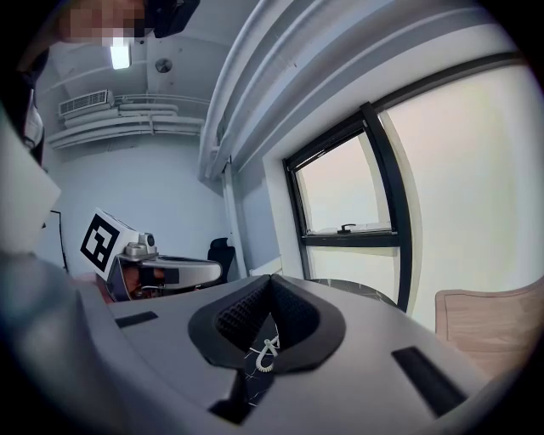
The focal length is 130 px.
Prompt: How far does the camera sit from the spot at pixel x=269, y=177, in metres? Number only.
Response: 1.215

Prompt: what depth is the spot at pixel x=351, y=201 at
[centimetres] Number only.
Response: 91.4

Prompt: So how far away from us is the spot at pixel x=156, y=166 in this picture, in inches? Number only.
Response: 59.3

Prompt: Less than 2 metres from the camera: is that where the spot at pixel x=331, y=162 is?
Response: Yes.

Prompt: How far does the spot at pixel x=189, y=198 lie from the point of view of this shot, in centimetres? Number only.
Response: 173.7

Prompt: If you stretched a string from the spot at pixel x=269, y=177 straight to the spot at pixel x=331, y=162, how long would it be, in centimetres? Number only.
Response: 58.2

